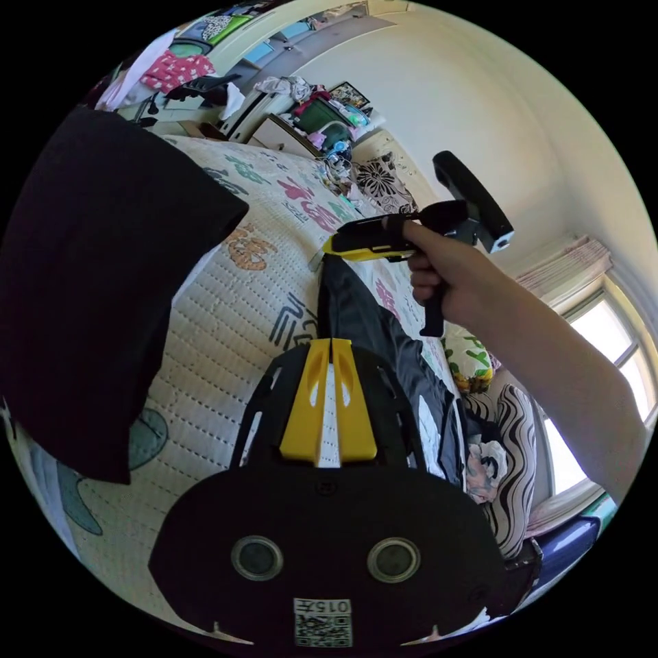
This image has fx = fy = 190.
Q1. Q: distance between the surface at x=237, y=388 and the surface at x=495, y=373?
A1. 213.0 cm

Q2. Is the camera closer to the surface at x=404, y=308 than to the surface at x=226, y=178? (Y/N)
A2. N

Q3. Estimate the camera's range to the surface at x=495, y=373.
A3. 143.7 cm

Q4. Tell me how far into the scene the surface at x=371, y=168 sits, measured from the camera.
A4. 135.9 cm

